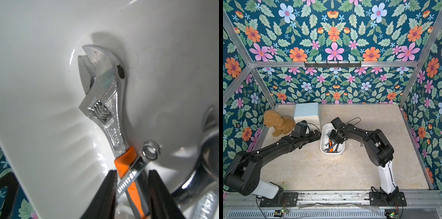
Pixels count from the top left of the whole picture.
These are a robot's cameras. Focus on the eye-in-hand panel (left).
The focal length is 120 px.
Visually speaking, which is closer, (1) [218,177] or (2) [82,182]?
(1) [218,177]

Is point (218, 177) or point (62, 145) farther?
point (62, 145)

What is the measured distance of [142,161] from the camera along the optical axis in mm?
98

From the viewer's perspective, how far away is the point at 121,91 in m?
0.09

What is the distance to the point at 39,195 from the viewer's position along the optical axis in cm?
10.5

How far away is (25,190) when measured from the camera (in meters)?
0.10

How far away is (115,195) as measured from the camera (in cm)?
9.6

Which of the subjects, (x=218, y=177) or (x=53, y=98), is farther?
(x=53, y=98)

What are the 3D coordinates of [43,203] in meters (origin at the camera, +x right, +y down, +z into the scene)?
(-0.051, 0.069, 0.106)

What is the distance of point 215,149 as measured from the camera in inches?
2.38

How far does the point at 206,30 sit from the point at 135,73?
0.04m

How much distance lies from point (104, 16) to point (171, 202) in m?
0.11

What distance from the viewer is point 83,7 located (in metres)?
0.09

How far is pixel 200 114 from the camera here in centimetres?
6.8

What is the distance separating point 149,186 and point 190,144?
37 millimetres

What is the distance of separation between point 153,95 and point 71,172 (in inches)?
4.03

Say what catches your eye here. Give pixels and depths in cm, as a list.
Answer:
- storage box [24,75]: 9.8 cm
- slim wrench [137,167]: 9.7 cm

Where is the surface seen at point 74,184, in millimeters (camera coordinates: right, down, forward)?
(-33, 68, 126)
